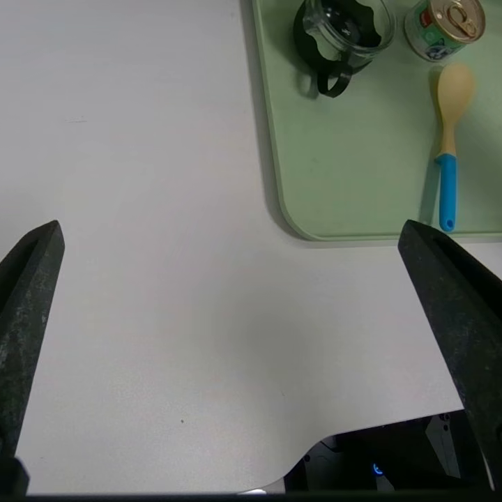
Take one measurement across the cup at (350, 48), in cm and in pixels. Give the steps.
Actual size ≈ 6.7 cm
Endpoints: (297, 48), (384, 48)
Size in the image = 384 - 297 = 87 px
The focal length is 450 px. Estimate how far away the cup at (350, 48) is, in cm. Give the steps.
Distance = focal length × actual size / size in the image = 450 × 6.7 / 87 = 34.7 cm
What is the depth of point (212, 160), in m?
0.343
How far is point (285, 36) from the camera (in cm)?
38.5
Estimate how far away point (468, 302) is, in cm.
9.2
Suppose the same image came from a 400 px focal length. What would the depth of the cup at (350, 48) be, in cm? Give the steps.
Distance = focal length × actual size / size in the image = 400 × 6.7 / 87 = 30.8 cm
